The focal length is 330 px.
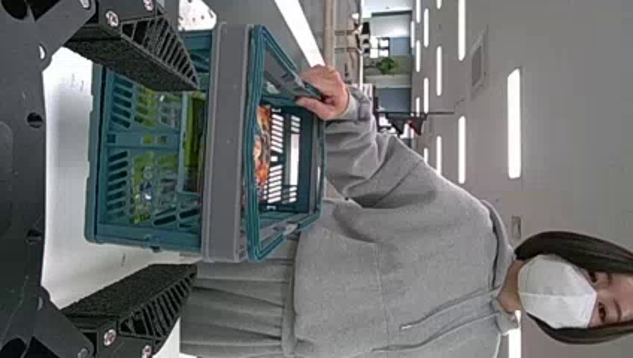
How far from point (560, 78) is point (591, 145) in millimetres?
791

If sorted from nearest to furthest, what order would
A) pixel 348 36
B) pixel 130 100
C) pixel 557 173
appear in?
pixel 130 100
pixel 557 173
pixel 348 36

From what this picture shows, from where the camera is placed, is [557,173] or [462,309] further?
[557,173]

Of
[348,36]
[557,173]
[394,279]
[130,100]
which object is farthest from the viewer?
[348,36]

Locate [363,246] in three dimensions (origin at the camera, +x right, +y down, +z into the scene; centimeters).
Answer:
(9.4, 14.0, 65.3)

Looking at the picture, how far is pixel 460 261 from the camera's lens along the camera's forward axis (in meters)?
0.652

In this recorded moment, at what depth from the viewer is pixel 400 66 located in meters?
8.906

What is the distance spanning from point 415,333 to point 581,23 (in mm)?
3242

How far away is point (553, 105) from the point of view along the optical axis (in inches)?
118.79

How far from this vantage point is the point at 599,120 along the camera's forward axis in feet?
7.848

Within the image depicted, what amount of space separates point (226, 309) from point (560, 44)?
361.2 centimetres

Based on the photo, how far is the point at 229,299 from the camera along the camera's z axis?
0.709m

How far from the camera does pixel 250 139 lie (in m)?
0.340

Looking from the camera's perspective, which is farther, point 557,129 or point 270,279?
point 557,129

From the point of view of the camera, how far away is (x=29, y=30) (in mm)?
98

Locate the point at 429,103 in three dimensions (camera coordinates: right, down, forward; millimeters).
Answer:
(2856, -1879, 8206)

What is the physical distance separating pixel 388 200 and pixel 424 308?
234mm

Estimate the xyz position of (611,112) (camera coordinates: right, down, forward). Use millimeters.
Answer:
(2094, -462, 2281)

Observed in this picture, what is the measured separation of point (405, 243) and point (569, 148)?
291.7cm

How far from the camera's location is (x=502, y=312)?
666mm

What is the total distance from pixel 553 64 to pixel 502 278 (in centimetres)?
325.2

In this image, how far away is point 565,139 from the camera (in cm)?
281.4

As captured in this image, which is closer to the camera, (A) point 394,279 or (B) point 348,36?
(A) point 394,279
